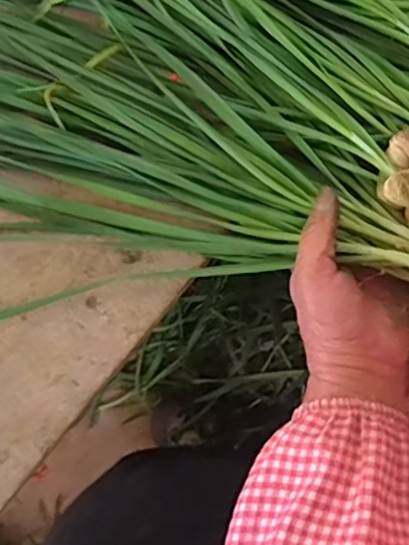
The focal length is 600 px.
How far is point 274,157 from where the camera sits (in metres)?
0.381

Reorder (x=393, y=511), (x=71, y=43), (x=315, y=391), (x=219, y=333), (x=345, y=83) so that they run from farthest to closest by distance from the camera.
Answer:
(x=219, y=333)
(x=71, y=43)
(x=345, y=83)
(x=315, y=391)
(x=393, y=511)

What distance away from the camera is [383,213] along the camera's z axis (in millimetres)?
379

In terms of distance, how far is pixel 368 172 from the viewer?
1.224ft

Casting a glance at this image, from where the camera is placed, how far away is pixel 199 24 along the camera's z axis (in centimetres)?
39.6

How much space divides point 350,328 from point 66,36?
0.286 meters

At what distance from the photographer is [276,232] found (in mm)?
379

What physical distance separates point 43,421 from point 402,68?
32.8 centimetres

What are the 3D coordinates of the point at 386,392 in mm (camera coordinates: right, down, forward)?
(102, 65, 345)

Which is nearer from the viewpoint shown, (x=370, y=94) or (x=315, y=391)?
(x=315, y=391)

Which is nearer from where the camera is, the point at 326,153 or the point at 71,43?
the point at 326,153

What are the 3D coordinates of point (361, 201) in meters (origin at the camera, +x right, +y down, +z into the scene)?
(0.102, -0.046, 0.384)

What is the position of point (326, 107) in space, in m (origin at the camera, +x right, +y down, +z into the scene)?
(0.079, -0.107, 0.375)

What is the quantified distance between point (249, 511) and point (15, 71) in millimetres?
315

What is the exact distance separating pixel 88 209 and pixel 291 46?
17.5cm

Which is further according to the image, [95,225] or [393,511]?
[95,225]

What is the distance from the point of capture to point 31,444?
398 mm

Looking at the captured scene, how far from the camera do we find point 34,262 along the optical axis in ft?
1.359

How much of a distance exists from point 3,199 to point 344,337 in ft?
0.799

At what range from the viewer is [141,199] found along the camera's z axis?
1.318 ft

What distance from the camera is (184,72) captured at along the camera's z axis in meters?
0.385

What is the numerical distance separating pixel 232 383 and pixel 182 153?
0.371m

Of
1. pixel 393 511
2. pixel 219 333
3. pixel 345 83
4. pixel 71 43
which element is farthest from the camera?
pixel 219 333
